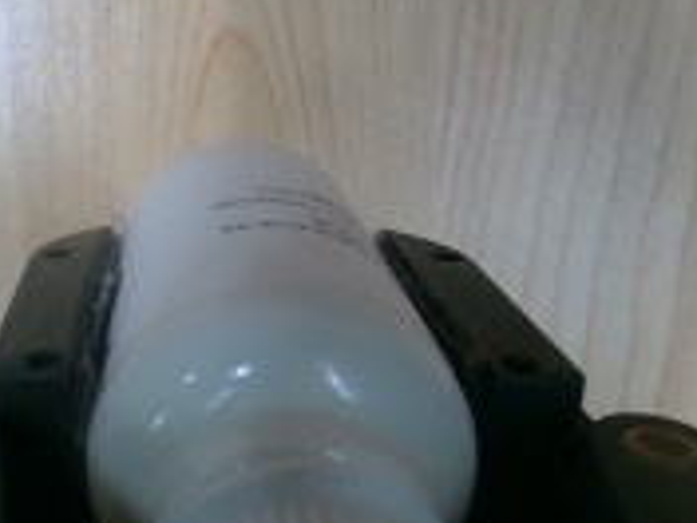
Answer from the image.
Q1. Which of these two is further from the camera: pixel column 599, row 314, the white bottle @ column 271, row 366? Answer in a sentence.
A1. Pixel column 599, row 314 is the more distant one.

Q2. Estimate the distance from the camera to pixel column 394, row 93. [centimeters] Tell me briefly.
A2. Maybe 18.7cm.

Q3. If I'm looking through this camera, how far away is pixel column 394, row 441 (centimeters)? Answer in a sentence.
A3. The camera is 7.1cm from pixel column 394, row 441.

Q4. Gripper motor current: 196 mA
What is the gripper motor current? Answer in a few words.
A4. 196 mA

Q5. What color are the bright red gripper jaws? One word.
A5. Black

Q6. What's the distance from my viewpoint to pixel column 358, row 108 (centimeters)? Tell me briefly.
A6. Roughly 18.7cm from the viewpoint.

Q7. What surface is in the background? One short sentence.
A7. It is a light surface with a wood grain pattern.

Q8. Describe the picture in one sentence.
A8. A whitish bottle with small dark print sits between two black gripper jaws, in front of a pale wood-grain surface.

